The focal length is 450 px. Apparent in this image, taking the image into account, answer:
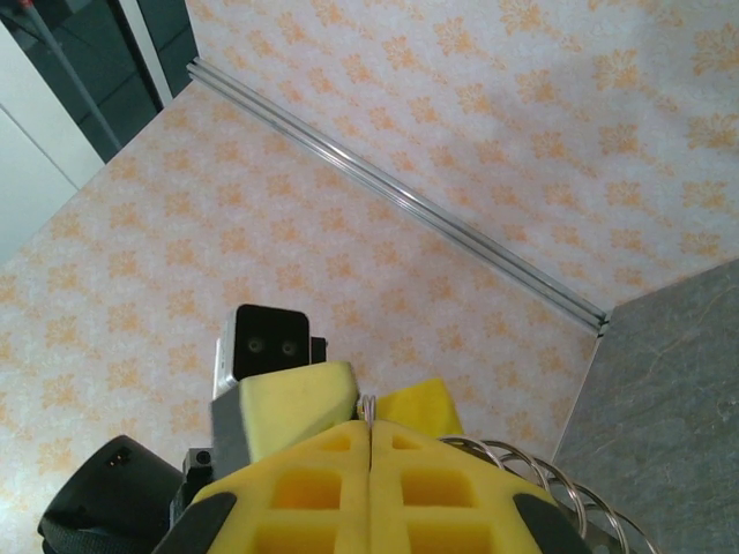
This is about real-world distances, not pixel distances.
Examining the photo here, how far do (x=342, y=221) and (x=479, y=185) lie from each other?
0.873 feet

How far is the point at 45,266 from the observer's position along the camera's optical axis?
2.477ft

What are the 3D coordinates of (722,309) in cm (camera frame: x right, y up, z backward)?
(43.3, -4.6, -55.6)

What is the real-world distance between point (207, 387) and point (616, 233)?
690 mm

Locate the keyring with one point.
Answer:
(543, 476)

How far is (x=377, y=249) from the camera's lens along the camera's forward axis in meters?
0.863

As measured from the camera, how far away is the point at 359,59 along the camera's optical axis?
0.681m

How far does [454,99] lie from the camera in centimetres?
64.7

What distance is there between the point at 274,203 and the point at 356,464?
82.4cm

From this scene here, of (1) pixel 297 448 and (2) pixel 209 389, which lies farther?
(2) pixel 209 389

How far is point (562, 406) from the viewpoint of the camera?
82.4cm

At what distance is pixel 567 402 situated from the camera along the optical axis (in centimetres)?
82.8

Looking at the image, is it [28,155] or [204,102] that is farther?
[28,155]

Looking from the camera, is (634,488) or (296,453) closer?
(296,453)

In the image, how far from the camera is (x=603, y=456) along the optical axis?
0.597 m

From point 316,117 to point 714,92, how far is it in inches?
24.27

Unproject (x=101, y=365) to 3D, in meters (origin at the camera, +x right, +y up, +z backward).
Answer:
(-0.439, -0.148, -0.720)

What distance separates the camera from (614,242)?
704 mm
